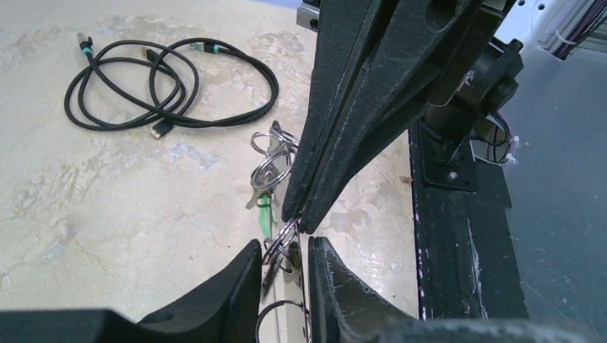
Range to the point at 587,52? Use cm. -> about 68.1 cm
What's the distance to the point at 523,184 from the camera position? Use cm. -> about 46.2 cm
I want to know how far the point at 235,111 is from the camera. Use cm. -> about 47.6 cm
